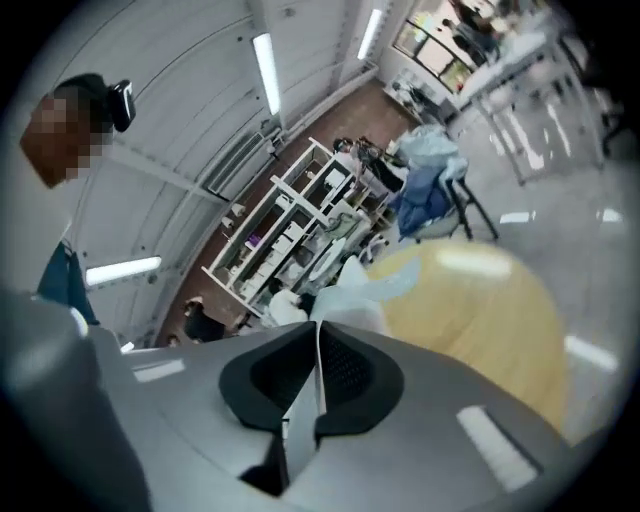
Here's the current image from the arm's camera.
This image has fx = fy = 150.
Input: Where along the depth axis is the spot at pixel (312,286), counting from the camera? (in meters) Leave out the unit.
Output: 2.333
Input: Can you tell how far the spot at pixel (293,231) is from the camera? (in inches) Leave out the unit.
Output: 95.2
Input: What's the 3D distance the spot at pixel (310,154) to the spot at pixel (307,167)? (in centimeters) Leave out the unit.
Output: 39.3
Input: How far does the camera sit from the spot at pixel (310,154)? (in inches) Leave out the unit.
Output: 100.1
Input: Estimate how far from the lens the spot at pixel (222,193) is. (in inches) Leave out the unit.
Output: 90.6
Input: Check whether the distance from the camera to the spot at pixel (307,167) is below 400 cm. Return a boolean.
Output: True
